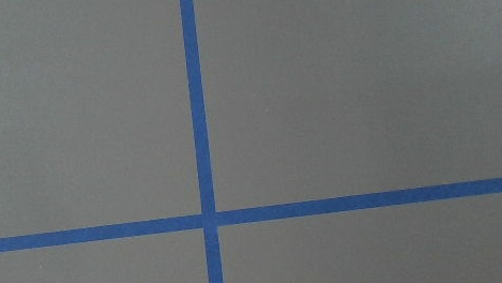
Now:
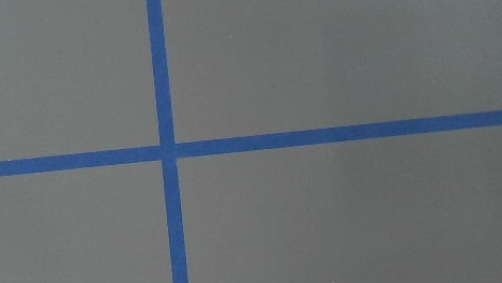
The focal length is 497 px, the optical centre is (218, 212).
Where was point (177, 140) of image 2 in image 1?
[217, 209]
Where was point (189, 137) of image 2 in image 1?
[229, 206]
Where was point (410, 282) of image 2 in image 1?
out of view
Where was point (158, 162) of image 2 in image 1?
[200, 230]
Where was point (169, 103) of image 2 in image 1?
[210, 174]
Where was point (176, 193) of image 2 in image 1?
[217, 259]
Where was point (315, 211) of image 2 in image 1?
[352, 276]
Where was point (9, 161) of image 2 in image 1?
[64, 231]
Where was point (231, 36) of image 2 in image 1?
[267, 110]
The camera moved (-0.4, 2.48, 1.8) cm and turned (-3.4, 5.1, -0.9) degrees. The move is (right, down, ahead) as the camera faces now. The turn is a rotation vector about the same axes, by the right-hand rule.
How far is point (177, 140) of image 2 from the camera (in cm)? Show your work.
Match in image 1: (217, 209)
Lens distortion: small
With the camera's turn undone = (217, 209) rotated by (3.4, -5.1, 0.9) degrees = (173, 179)
Disparity in y = 179 - 140 = 39 px
Pixels from centre = 179 - 212 = -33 px
Depth = (focal length * move down - pixels from centre * move ahead) / disparity = (497 * 2.48 - (-33) * 1.8) / 39 = (1232.56 - (-59.4)) / 39 = 1291.96 / 39 = 33.1 cm
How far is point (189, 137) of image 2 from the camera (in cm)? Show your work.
Match in image 1: (229, 206)
Lens distortion: small
With the camera's turn undone = (229, 206) rotated by (3.4, -5.1, 0.9) degrees = (185, 176)
Disparity in y = 176 - 137 = 39 px
Pixels from centre = 176 - 212 = -36 px
Depth = (focal length * move down - pixels from centre * move ahead) / disparity = (497 * 2.48 - (-36) * 1.8) / 39 = (1232.56 - (-64.8)) / 39 = 1297.36 / 39 = 33.3 cm
